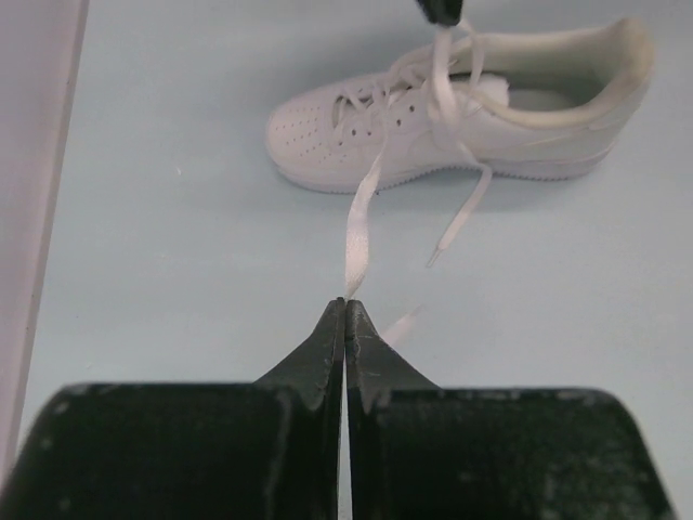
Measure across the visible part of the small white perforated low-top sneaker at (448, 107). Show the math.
True span ~ 26.3 cm
Edge pixels: (271, 118), (643, 95)
Span in the image = sqrt((643 - 271)**2 + (118 - 95)**2) = 373 px
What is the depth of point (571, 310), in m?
0.32
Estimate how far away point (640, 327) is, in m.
0.31
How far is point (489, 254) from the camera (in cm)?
34.4
